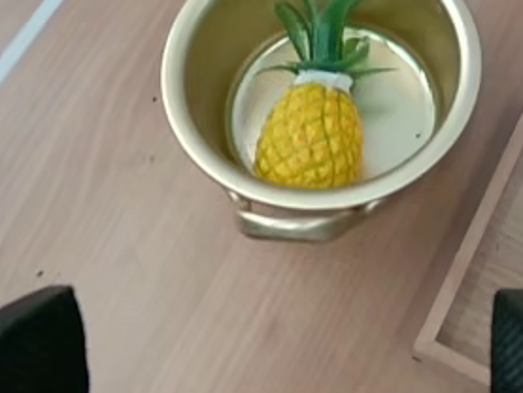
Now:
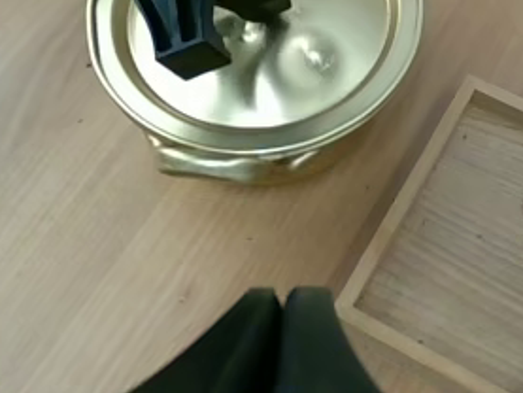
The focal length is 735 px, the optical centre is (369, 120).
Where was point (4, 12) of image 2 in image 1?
[67, 48]
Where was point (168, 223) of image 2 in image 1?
[248, 258]
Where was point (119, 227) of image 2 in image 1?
[202, 265]
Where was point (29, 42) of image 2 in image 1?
[94, 78]
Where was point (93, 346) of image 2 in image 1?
[189, 385]
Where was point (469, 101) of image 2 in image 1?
out of view
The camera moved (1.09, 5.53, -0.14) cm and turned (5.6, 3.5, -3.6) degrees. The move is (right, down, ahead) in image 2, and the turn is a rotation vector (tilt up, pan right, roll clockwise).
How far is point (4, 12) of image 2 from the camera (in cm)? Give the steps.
In image 1: (67, 48)
Lens distortion: small
Corrected for the turn = (67, 48) rotated by (-5.6, -3.5, 3.6) degrees = (18, 98)
Disparity in y = 98 - 12 = 86 px
Pixels from centre = 98 - 120 = -22 px
Depth = (focal length * move down - pixels from centre * move ahead) / disparity = (735 * 5.53 - (-22) * (-0.14)) / 86 = (4064.55 - 3.08) / 86 = 4061.47 / 86 = 47.2 cm
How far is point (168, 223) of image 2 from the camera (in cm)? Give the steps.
In image 1: (248, 258)
Lens distortion: small
Corrected for the turn = (248, 258) rotated by (-5.6, -3.5, 3.6) degrees = (187, 327)
Disparity in y = 327 - 223 = 104 px
Pixels from centre = 327 - 120 = 207 px
Depth = (focal length * move down - pixels from centre * move ahead) / disparity = (735 * 5.53 - 207 * (-0.14)) / 104 = (4064.55 - (-28.98)) / 104 = 4093.53 / 104 = 39.4 cm
